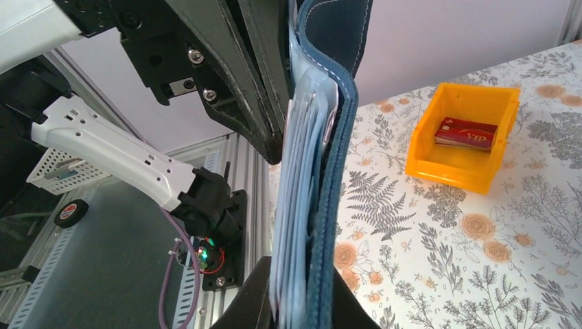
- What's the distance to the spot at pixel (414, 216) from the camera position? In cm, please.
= 45.8
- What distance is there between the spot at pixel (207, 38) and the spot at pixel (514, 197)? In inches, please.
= 19.3
